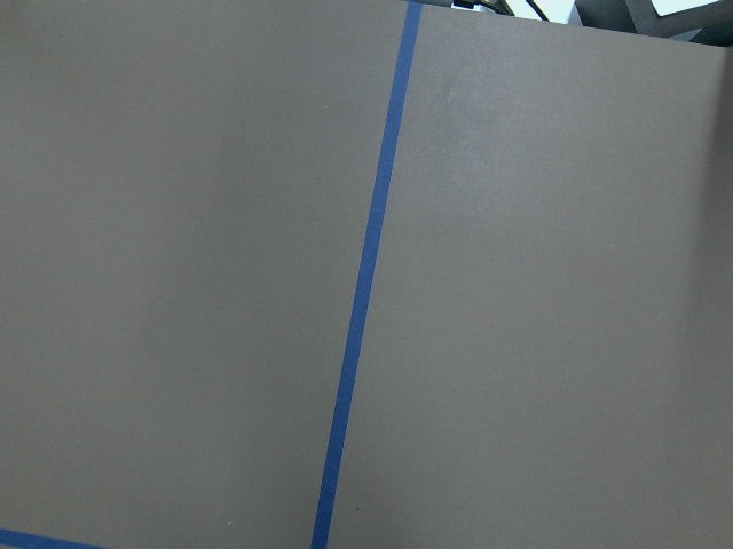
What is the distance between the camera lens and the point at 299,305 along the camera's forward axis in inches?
13.91

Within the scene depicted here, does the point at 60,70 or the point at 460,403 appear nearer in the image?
the point at 460,403

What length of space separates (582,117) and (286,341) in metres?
0.253

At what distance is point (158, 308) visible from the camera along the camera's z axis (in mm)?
354

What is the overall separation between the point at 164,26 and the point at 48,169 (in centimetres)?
12.8

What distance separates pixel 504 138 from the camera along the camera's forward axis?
0.362 metres

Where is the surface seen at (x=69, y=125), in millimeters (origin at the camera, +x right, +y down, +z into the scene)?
(-207, -103, 366)

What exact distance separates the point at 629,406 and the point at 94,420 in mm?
352

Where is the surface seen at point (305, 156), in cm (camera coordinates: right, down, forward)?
(-4.2, -8.0, 36.2)

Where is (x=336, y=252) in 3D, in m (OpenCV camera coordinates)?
(-0.021, -0.014, 0.356)

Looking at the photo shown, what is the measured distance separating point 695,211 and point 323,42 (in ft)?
0.916

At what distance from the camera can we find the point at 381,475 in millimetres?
343

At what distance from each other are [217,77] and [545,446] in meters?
0.334

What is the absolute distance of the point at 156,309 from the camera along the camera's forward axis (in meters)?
0.354

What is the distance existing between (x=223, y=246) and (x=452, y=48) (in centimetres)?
20.9

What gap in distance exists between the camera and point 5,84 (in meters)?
0.369

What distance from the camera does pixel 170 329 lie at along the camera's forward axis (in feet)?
1.158

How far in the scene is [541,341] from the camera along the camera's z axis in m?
0.349

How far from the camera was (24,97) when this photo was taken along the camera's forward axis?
14.50 inches
